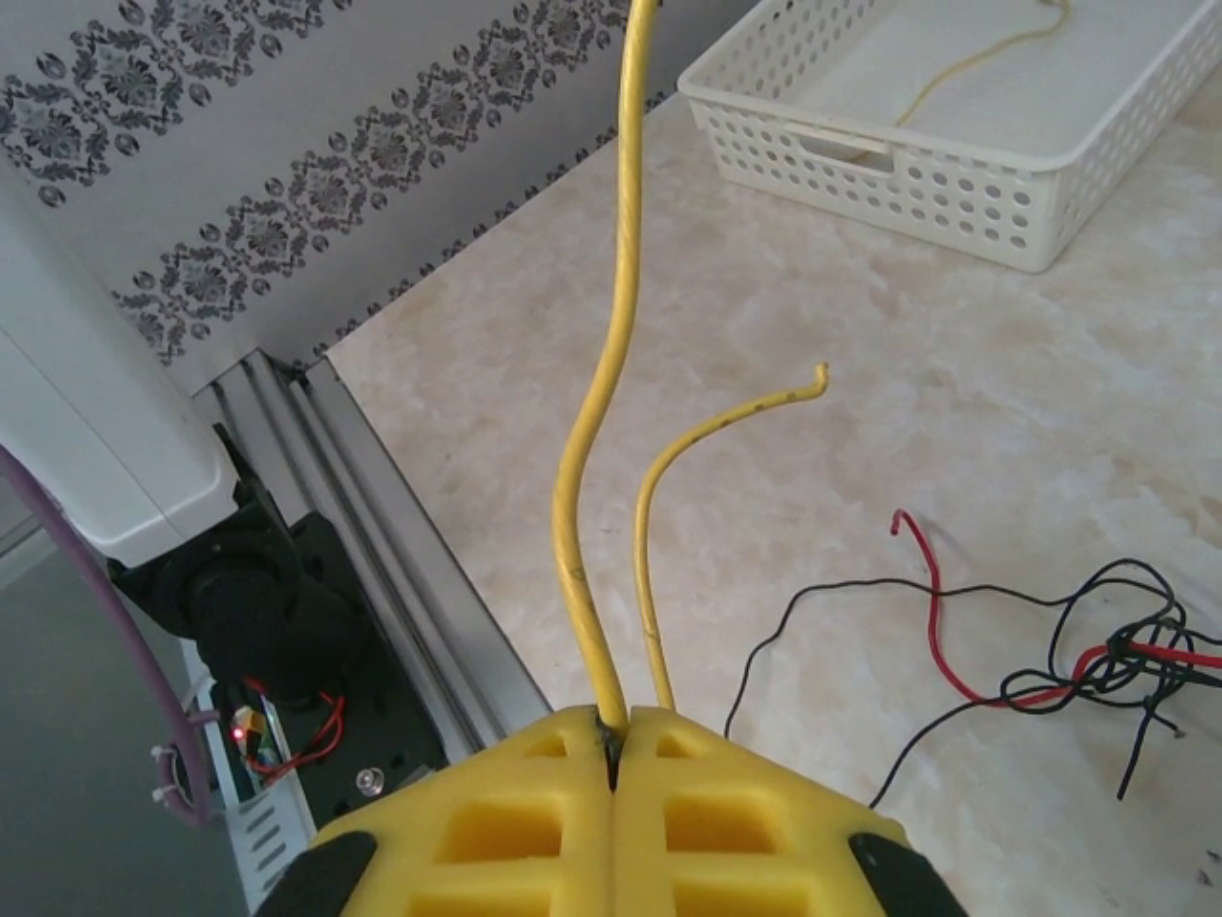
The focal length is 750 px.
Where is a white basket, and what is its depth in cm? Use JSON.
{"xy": [1066, 113], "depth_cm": 46.2}
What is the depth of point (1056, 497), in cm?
34.0
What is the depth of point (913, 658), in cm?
32.4
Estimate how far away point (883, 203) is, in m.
0.445
